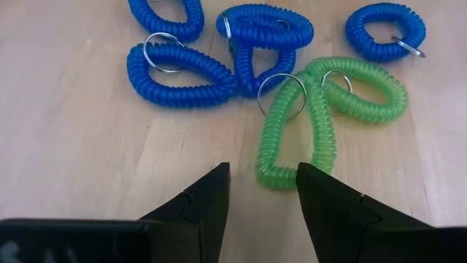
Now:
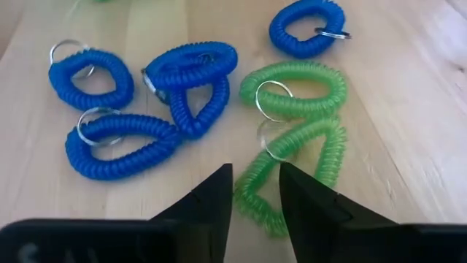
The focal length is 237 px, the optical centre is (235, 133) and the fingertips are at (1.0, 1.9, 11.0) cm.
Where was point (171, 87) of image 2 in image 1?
[242, 39]
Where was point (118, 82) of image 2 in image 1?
[190, 17]
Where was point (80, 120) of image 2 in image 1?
[148, 39]
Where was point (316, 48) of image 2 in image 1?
[388, 55]
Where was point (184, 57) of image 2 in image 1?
[261, 16]
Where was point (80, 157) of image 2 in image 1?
[140, 73]
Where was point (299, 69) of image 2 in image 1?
[367, 71]
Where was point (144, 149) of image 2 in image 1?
[202, 88]
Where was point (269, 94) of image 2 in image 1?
[333, 84]
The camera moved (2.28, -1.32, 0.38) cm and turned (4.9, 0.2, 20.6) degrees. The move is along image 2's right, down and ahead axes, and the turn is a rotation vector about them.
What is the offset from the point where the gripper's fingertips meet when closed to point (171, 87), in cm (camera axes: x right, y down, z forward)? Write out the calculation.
Match in image 1: (242, 39)
Lens distortion: small
Without the rotation = (242, 39) rotated by (-4.9, -0.2, -20.6) degrees = (212, 65)
Parallax in x = 212 - 171 = 41 px
Pixels from centre = 212 - 235 = -23 px
Depth = (focal length × move right - pixels from centre × move ahead) / parallax = (237 × 2.28 - (-23) × 0.38) / 41 = (540.36 - (-8.74)) / 41 = 549.1 / 41 = 13.4 cm
Right of the camera = (x - centre x) × depth / focal length = (171 - 235) × 13.4 / 237 = -3.6 cm
Down from the camera = (y - centre y) × depth / focal length = (87 - 133) × 13.4 / 237 = -2.6 cm
Offset = (right, down, depth) - fingertips = (-3.6, -2.6, 13.4) - (1.0, 1.9, 11.0) = (-4.6, -4.5, 2.4) cm
Is that point where the fingertips would close? no
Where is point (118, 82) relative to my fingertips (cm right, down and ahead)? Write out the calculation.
Match in image 1: (190, 17)
Lens distortion: small
Without the rotation = (190, 17) rotated by (-4.9, -0.2, -20.6) degrees = (157, 63)
Parallax in x = 157 - 118 = 39 px
Pixels from centre = 157 - 235 = -78 px
Depth = (focal length × move right - pixels from centre × move ahead) / parallax = (237 × 2.28 - (-78) × 0.38) / 39 = (540.36 - (-29.64)) / 39 = 570 / 39 = 14.6 cm
Right of the camera = (x - centre x) × depth / focal length = (118 - 235) × 14.6 / 237 = -7.2 cm
Down from the camera = (y - centre y) × depth / focal length = (82 - 133) × 14.6 / 237 = -3.1 cm
Offset = (right, down, depth) - fingertips = (-7.2, -3.1, 14.6) - (1.0, 1.9, 11.0) = (-8.2, -5.0, 3.6) cm
Is that point where the fingertips would close? no
